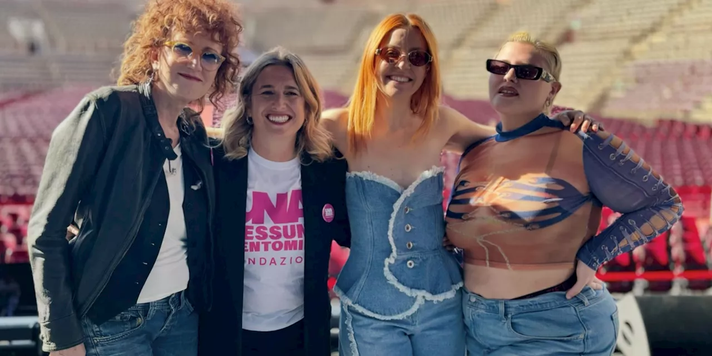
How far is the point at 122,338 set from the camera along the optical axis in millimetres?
1602

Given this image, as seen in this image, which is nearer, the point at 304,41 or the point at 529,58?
the point at 529,58

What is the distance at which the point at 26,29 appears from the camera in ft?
97.0

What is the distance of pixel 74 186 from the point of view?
1459 mm

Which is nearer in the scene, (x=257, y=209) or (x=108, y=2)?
(x=257, y=209)

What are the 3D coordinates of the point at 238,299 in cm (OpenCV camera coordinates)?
(-39, 40, 182)

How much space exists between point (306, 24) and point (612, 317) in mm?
33011

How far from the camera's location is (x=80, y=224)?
1562mm

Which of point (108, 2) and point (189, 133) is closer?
point (189, 133)

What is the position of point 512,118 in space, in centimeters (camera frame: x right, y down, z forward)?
(53, -20, 185)

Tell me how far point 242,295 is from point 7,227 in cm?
242

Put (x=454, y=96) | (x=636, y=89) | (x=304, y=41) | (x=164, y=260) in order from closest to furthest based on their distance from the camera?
1. (x=164, y=260)
2. (x=636, y=89)
3. (x=454, y=96)
4. (x=304, y=41)

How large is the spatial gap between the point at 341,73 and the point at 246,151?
25.7 m

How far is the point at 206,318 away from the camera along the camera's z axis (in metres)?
1.87

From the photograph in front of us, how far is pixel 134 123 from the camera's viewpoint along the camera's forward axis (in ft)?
5.28

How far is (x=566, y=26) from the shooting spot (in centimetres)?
2259

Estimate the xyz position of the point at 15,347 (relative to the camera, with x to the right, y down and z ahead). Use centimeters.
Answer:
(-138, 69, 222)

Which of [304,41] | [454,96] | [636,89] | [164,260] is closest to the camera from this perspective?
[164,260]

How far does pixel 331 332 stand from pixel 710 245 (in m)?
2.78

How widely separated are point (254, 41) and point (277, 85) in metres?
32.0

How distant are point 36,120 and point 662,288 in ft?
44.5

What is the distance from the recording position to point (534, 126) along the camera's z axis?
5.87ft

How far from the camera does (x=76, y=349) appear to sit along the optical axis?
1.51 meters
